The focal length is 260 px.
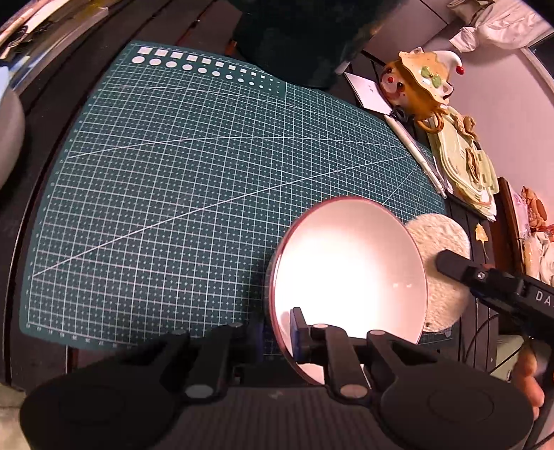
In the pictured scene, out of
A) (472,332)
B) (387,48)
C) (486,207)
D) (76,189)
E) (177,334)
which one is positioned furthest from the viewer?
(387,48)

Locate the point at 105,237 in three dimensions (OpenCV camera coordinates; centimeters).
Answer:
(-11.3, 0.5, 14.7)

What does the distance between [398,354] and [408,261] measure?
0.100 m

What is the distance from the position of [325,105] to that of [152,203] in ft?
0.712

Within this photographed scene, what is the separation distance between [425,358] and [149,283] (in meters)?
0.155

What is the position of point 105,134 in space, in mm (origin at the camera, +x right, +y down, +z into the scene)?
(-133, -75, 165)

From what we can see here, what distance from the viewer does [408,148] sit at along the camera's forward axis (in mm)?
318

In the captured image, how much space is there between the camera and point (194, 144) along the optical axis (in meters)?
0.195

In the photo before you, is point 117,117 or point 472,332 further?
point 472,332

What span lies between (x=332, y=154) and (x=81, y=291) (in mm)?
245

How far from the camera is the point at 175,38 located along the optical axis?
0.746ft

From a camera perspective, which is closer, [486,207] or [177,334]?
[177,334]

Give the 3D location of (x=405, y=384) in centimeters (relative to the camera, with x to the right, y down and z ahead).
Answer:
(3.4, 4.1, 5.4)

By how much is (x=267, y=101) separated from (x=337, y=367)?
0.242m

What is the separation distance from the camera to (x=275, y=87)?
0.832 feet

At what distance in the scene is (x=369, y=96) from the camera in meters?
0.330

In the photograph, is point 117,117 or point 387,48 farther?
point 387,48

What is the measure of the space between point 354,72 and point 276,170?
0.259m

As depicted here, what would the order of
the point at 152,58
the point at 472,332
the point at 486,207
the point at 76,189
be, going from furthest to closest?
1. the point at 486,207
2. the point at 472,332
3. the point at 152,58
4. the point at 76,189

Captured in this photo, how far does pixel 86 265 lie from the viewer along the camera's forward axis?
13.6 cm

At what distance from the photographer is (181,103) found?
0.202 m

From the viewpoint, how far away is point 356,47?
235 mm

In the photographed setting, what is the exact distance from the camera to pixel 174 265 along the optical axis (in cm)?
16.1
